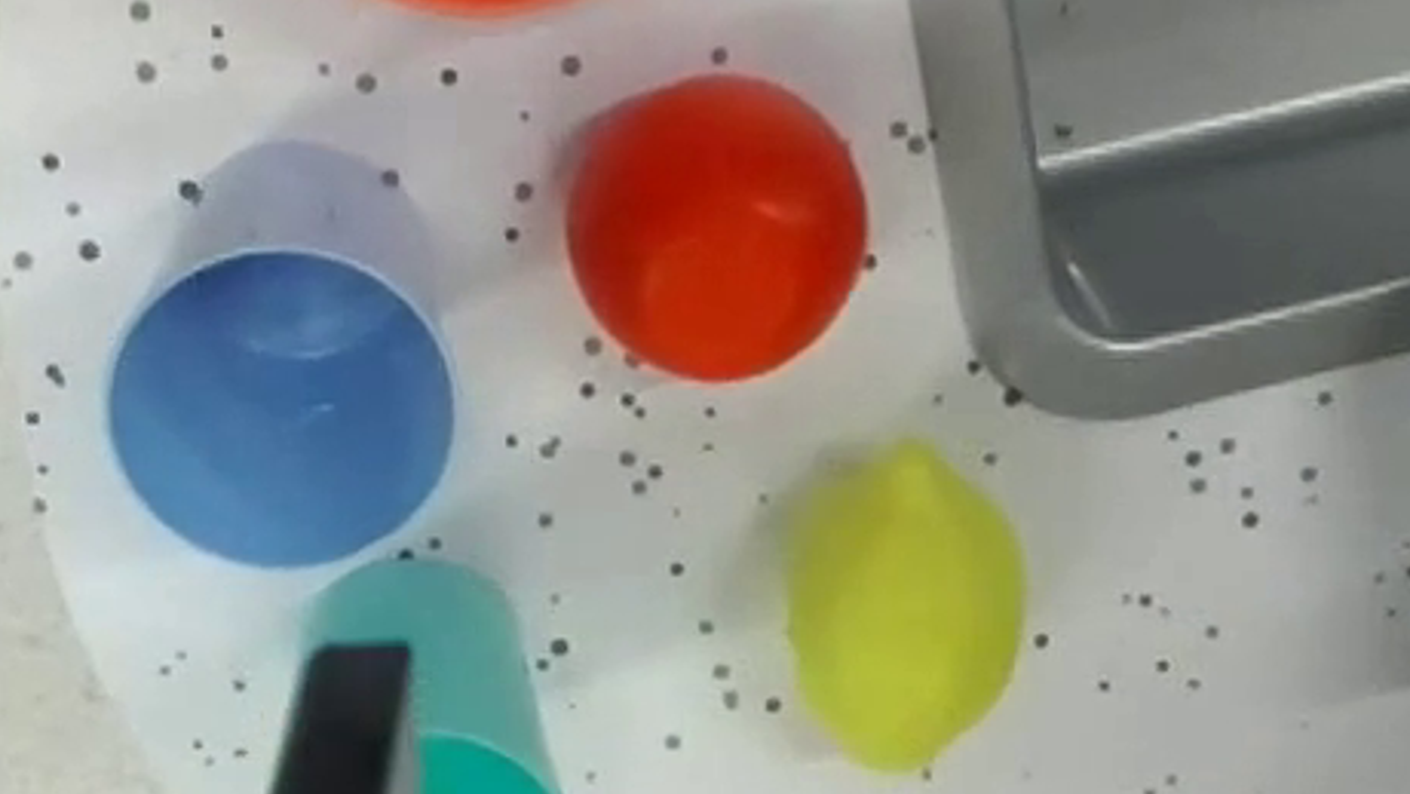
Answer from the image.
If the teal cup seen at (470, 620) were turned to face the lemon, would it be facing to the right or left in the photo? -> Right
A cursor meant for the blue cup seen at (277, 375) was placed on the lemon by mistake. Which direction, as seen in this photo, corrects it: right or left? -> Left
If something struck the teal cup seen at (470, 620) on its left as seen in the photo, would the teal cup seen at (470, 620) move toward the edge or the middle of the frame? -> The middle
